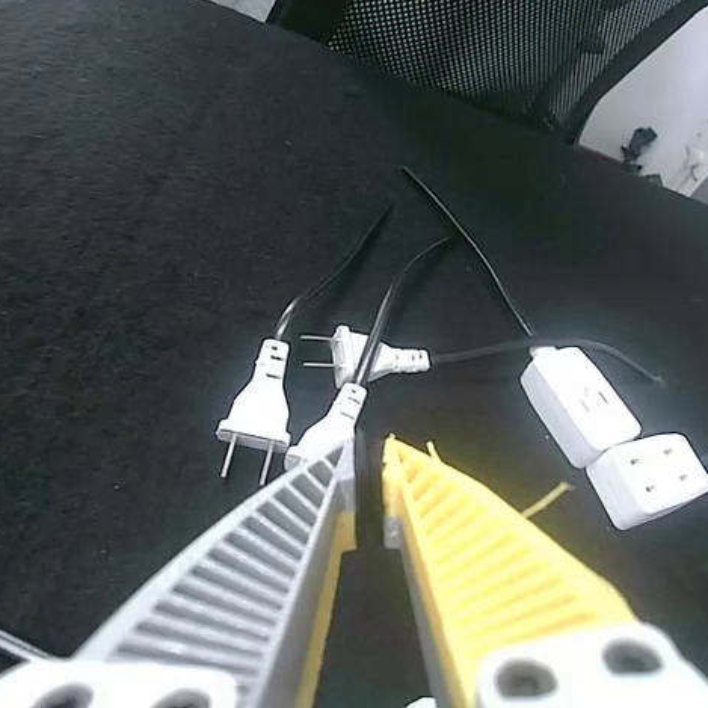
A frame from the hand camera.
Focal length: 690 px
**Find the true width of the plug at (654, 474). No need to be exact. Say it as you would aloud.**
Twenty-nine millimetres

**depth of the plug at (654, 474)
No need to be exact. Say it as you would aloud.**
Two hundred seventy-three millimetres

